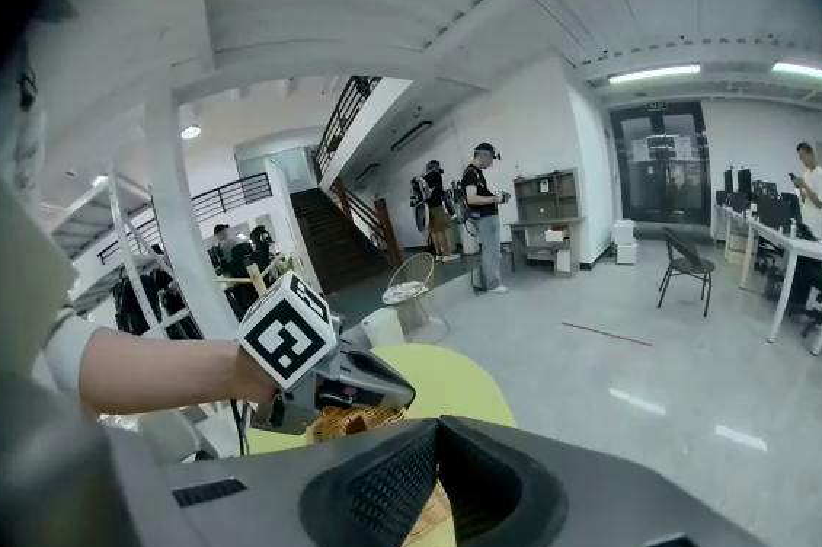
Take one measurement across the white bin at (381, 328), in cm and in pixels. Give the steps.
Physical size: about 28.6 cm
Edge pixels: (366, 333), (400, 323)
Size in pixels = sqrt((400 - 366)^2 + (333 - 323)^2) = 35 px
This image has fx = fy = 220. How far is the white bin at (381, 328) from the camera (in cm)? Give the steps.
Depth = focal length * physical size / size in pixels = 220 * 28.6 / 35 = 179.8 cm
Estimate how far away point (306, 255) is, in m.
3.042
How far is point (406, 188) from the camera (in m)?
4.672
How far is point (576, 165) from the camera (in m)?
2.133
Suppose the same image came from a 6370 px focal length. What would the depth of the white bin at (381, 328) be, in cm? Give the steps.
Depth = focal length * physical size / size in pixels = 6370 * 28.6 / 35 = 5205.2 cm
